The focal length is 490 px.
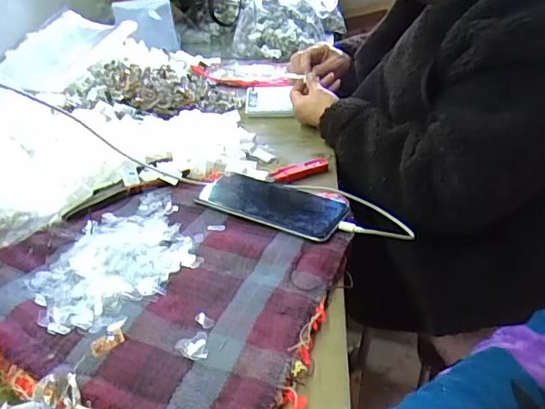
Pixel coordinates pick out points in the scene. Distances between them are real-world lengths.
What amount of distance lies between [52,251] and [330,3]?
1.791m

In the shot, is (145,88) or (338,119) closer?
(338,119)

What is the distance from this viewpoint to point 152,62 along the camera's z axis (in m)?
1.133

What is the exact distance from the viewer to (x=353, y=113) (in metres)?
0.698

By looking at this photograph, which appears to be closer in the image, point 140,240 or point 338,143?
point 140,240

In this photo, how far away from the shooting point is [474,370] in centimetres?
29.9

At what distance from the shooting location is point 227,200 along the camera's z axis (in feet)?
1.739

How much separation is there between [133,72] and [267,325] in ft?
2.023

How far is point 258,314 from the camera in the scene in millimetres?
386

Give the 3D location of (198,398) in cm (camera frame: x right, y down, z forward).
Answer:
(-4.9, 12.8, 32.2)

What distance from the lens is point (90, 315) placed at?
38.6 cm

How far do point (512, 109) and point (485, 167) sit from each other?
2.85 inches

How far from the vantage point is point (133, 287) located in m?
0.410

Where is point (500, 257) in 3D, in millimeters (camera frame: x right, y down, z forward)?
(343, 80, 731)

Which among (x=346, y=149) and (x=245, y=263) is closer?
(x=245, y=263)

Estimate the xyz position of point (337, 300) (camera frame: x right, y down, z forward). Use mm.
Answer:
(57, 84, 426)

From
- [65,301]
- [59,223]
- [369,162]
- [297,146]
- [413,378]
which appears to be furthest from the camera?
[413,378]

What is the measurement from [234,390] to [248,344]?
0.041 metres

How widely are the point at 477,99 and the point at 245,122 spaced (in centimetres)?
38.6

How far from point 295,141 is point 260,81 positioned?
0.344 meters

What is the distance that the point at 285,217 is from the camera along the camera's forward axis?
0.496m

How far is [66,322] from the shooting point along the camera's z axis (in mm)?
378

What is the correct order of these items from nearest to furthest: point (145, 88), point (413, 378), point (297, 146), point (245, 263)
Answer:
point (245, 263) < point (297, 146) < point (145, 88) < point (413, 378)
